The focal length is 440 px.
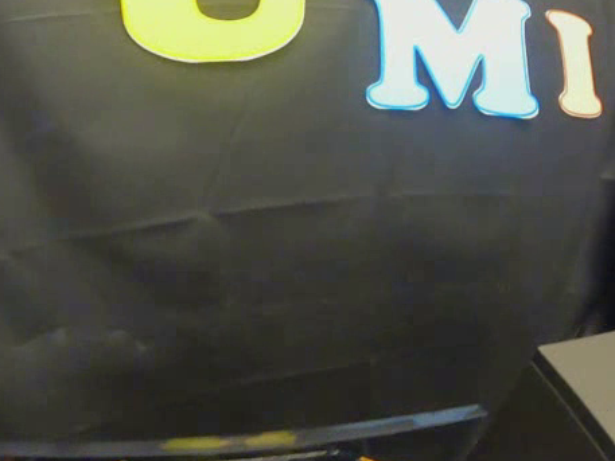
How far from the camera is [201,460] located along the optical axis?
0.202 m

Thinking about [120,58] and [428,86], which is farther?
[428,86]

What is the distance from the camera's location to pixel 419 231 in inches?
31.01

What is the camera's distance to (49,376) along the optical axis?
0.583 m

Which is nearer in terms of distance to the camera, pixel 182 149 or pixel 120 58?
pixel 120 58

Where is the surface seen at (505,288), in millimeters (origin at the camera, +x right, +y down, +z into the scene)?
(435, 129, 889)

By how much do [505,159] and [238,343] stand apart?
0.644 meters

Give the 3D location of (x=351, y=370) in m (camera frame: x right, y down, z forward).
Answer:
(0.093, 0.312, 0.824)

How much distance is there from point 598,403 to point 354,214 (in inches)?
21.42

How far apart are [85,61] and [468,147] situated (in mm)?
652

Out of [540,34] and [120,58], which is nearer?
[120,58]

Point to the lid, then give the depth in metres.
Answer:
[201, 446], 0.204 metres

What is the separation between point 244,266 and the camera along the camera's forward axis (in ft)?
2.294

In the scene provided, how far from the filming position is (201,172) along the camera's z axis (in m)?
0.637

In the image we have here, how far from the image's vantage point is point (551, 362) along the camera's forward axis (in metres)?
0.288

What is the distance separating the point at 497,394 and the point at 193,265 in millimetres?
869

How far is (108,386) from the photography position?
2.102ft

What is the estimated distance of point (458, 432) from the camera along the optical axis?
24.3 cm
